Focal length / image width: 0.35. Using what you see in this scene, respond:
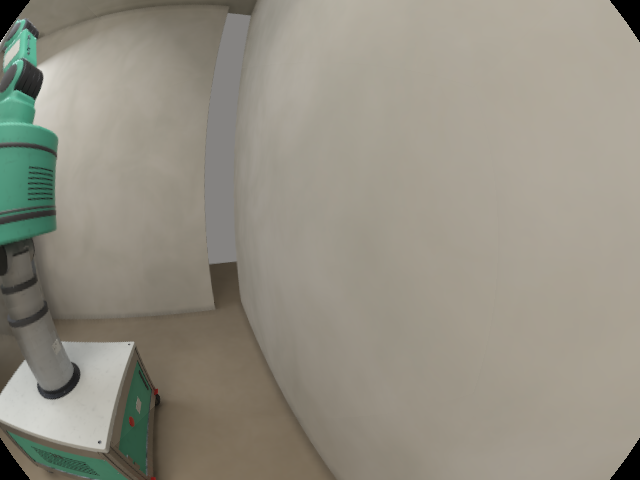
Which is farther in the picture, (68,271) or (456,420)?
(68,271)

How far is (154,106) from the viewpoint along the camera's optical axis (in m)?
1.083

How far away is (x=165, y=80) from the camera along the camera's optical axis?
3.501 ft

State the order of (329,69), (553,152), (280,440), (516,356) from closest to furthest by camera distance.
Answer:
(553,152) → (516,356) → (329,69) → (280,440)

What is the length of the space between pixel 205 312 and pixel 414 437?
163.3 cm

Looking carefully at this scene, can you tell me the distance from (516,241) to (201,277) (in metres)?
1.689

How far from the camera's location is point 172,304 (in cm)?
137.5

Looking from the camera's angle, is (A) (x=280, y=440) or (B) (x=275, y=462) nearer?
(B) (x=275, y=462)

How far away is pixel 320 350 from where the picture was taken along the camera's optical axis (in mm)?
428

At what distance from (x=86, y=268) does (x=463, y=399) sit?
2018 mm

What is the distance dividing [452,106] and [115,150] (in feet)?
5.930

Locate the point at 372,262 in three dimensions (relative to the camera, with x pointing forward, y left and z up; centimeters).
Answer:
(27.1, -6.4, -2.8)

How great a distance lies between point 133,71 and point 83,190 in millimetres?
930

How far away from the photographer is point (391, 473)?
0.223 m

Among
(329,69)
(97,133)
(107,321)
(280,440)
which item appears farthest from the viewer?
(107,321)

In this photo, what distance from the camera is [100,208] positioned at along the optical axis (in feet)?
3.361

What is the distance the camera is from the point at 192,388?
75.5 cm

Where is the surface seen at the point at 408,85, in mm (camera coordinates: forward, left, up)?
(185, -92, 161)

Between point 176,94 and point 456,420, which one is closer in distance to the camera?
point 456,420

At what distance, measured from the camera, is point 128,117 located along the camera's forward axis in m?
1.004

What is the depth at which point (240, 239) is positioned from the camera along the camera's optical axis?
1350 millimetres

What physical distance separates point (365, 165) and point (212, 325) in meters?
1.460

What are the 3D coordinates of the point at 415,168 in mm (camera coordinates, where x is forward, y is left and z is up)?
(200, -93, 69)
